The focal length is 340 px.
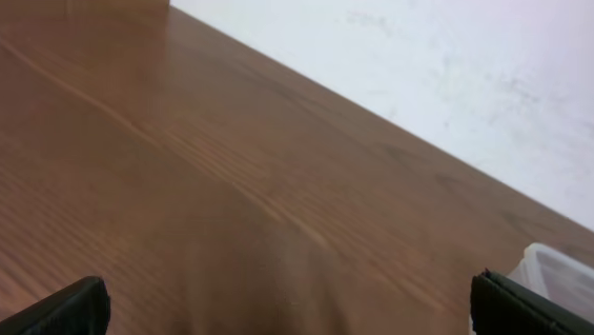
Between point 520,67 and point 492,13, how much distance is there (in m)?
0.090

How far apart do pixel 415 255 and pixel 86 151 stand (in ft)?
1.166

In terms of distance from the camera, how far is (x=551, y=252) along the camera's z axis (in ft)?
1.012

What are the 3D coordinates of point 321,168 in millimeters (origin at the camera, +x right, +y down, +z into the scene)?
(31, 1, 439)

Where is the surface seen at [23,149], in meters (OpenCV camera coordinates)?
(-0.247, -0.017, 0.309)

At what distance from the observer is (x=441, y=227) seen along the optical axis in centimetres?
42.7

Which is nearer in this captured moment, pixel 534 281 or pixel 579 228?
pixel 534 281

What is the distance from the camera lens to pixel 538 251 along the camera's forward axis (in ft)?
0.901

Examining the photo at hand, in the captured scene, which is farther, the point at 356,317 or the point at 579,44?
the point at 579,44

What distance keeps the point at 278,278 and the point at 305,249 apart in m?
0.046

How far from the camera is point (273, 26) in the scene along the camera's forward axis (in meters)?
0.629

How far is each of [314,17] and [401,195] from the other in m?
0.344

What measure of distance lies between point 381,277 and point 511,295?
0.272 metres

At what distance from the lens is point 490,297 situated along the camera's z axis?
0.080 m

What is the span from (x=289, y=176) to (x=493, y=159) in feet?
1.249

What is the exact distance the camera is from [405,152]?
546 mm

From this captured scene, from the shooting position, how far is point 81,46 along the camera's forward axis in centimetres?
47.1

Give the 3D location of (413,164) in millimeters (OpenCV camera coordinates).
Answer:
(180, -4, 525)

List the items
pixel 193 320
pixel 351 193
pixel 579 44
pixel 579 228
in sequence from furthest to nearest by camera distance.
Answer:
pixel 579 228 → pixel 579 44 → pixel 351 193 → pixel 193 320

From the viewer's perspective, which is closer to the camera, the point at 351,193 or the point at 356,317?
the point at 356,317

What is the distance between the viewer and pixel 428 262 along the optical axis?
371mm

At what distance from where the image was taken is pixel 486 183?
56.1 centimetres

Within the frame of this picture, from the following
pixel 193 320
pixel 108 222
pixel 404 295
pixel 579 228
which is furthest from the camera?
pixel 579 228
